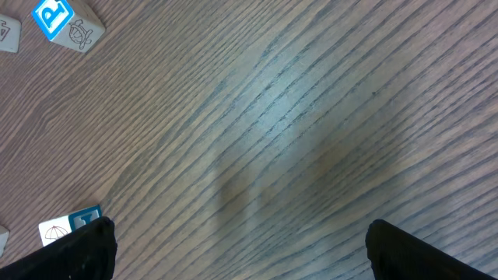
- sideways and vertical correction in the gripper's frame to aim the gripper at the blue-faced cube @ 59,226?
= left by 14.5 centimetres, down by 7.1 centimetres
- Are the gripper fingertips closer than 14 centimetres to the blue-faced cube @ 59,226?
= no
